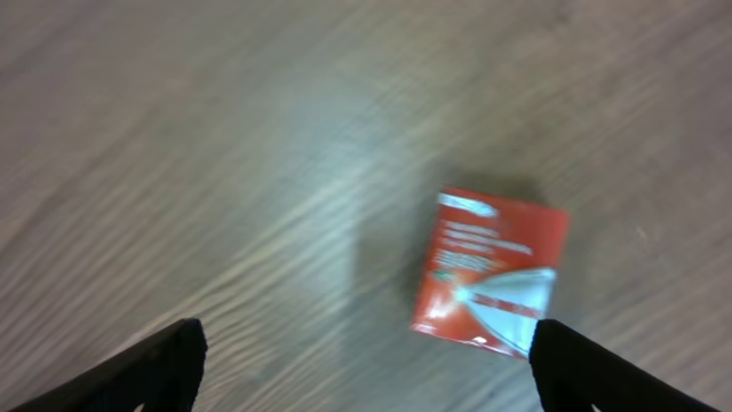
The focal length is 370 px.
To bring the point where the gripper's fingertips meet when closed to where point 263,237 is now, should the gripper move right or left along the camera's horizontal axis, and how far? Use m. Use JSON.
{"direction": "left", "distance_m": 0.068}

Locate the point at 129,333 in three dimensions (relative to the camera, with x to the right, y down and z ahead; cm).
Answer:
(-16.9, 9.4, 26.7)

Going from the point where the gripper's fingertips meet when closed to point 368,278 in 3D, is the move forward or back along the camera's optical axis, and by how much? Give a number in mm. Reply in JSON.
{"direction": "forward", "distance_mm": 152}

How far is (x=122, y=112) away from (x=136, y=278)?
0.119 metres

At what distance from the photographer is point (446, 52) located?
23.6 cm

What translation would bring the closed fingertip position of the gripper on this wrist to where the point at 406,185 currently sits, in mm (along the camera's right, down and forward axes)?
(29, -47, 147)

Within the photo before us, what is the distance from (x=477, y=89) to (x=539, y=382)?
18.8cm

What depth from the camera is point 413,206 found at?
0.795 ft

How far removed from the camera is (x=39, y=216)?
272 mm

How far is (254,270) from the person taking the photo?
25.5 cm

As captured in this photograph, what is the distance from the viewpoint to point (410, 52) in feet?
0.783

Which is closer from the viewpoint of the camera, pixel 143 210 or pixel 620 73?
pixel 620 73

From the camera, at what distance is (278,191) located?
25.2cm

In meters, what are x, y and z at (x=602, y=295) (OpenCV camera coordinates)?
(0.151, 0.058, 0.232)

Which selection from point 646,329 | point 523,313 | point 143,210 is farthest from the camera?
point 143,210

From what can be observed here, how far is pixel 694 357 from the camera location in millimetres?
227

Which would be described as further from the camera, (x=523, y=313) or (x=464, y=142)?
(x=464, y=142)

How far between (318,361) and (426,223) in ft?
0.390

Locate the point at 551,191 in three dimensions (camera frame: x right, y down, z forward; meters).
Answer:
(0.119, -0.008, 0.233)

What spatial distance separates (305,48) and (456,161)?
125 mm

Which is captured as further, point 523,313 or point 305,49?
point 305,49

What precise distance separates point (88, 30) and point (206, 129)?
11.4cm

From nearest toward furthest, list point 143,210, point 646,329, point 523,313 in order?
point 523,313 → point 646,329 → point 143,210

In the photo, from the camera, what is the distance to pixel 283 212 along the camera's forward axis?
0.826 ft

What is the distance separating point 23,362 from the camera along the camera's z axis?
0.909 ft

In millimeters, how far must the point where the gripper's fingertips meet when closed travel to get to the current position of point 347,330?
163

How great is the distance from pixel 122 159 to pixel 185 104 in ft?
0.202
